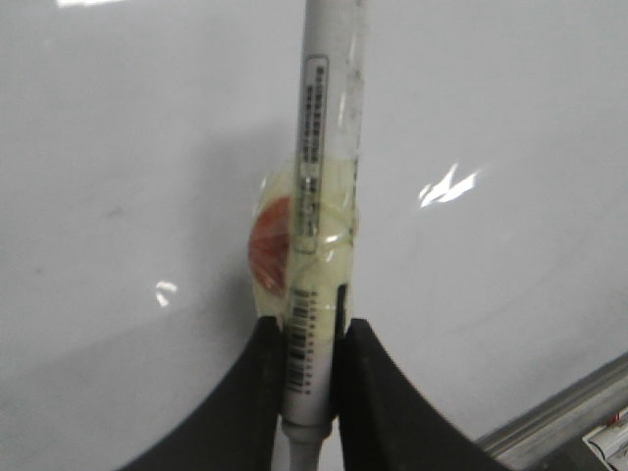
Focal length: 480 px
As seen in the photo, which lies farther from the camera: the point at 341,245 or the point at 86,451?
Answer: The point at 86,451
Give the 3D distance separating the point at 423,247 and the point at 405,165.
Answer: 32 mm
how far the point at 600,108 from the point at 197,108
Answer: 182 mm
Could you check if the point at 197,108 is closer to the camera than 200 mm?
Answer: Yes
